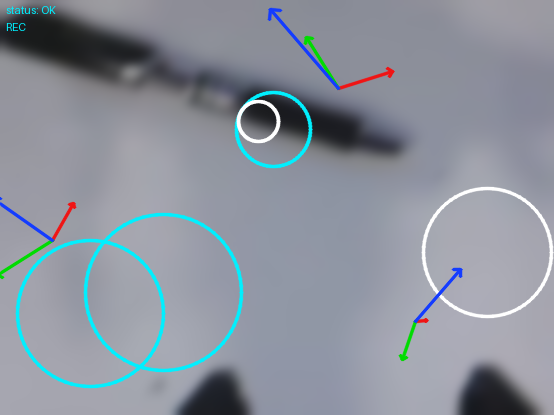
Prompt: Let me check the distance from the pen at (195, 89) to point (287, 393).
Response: about 111 mm

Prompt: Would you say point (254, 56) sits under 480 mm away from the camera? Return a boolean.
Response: true

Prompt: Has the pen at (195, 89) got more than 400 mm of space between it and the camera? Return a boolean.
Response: false

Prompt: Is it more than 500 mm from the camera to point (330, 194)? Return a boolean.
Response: false

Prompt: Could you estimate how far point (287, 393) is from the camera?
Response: about 260 mm

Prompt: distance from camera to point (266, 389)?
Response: about 261 mm

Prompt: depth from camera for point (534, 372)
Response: about 240 mm

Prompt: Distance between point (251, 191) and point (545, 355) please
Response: about 116 mm

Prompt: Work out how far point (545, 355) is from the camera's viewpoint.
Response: about 239 mm

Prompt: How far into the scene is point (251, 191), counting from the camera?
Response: about 254 mm

